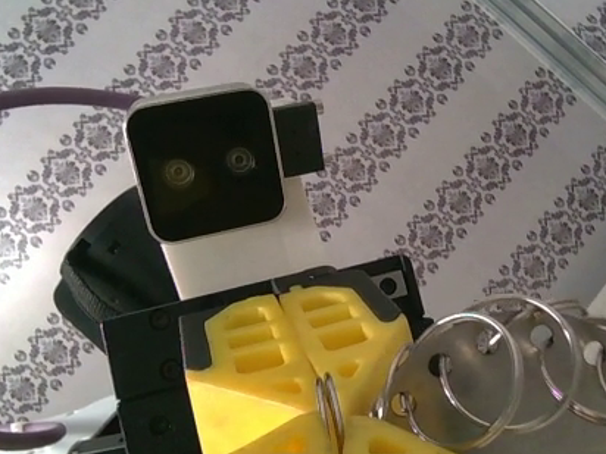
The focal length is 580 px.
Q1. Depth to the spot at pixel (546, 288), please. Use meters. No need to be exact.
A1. 0.76 m

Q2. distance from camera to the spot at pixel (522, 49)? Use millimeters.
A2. 766 mm

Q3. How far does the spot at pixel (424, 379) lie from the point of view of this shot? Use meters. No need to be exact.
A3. 0.12 m

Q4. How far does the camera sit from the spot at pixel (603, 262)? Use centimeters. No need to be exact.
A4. 75 cm

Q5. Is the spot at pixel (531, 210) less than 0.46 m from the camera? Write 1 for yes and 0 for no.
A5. 0

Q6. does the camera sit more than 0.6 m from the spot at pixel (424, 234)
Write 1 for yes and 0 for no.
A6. 1

